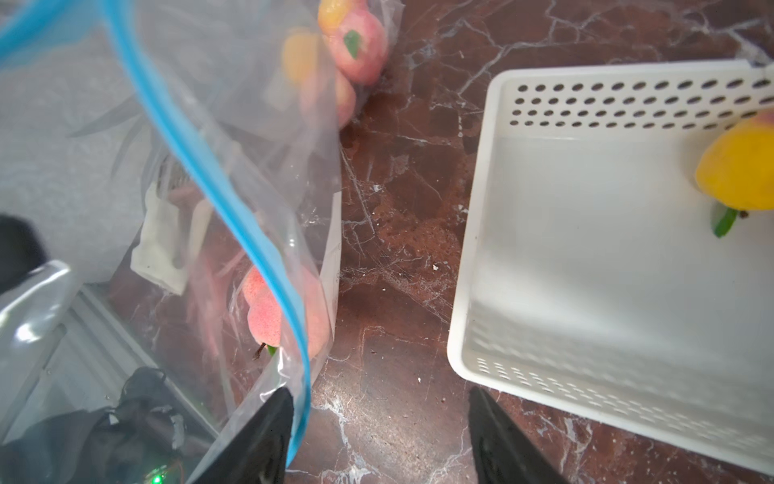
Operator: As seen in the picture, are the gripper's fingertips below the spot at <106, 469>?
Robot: No.
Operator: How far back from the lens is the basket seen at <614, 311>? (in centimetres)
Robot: 25.4 cm.
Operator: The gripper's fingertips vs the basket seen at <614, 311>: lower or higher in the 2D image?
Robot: Lower.
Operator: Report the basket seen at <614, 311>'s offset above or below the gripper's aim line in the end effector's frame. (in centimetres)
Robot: 7.8 cm down.
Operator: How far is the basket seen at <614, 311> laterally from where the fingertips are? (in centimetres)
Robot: 22.0 cm to the right.
